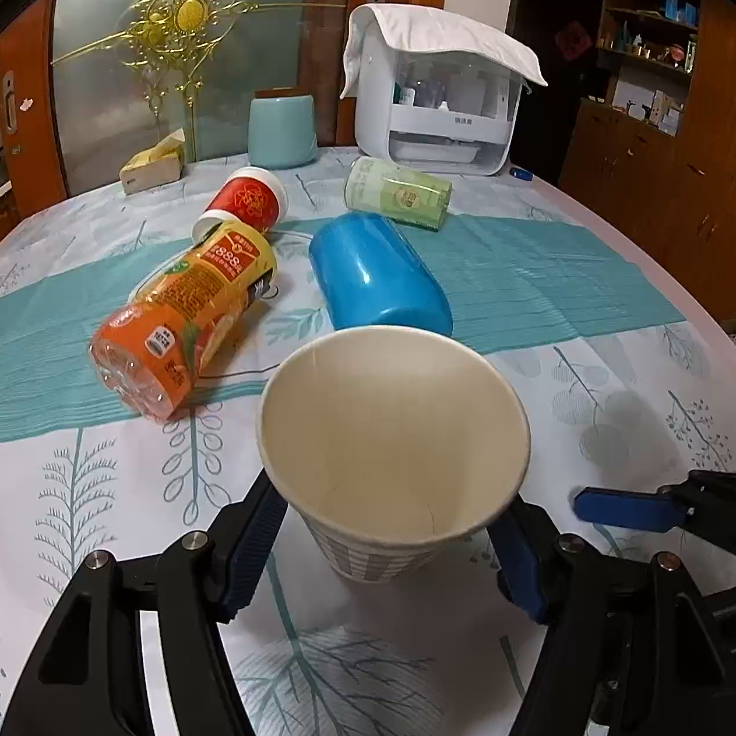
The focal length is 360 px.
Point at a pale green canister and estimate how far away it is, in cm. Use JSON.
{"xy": [397, 192], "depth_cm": 32.1}
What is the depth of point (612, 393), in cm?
22.5
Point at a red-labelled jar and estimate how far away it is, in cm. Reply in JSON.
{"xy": [249, 200], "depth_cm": 25.9}
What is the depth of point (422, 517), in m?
0.142
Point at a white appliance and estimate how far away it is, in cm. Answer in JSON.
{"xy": [432, 113], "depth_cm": 41.9}
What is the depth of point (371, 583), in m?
0.135
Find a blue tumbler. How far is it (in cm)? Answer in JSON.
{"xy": [377, 275], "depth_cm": 19.1}
